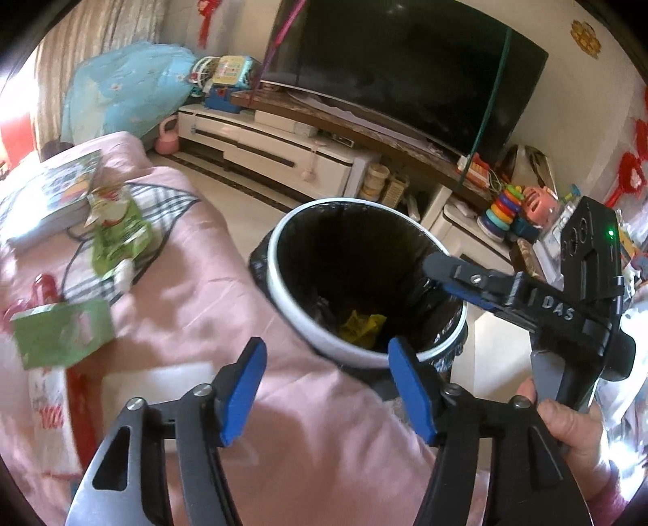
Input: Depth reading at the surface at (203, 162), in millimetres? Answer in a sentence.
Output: The range from the camera to the surface at (203, 162) is 1215 mm.
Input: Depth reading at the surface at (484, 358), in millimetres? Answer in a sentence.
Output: The range from the camera to the surface at (484, 358) is 654 mm.
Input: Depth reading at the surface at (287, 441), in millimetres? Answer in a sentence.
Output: The range from the camera to the surface at (287, 441) is 132 mm.
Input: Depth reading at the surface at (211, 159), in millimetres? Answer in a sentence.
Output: The range from the camera to the surface at (211, 159) is 1205 mm.
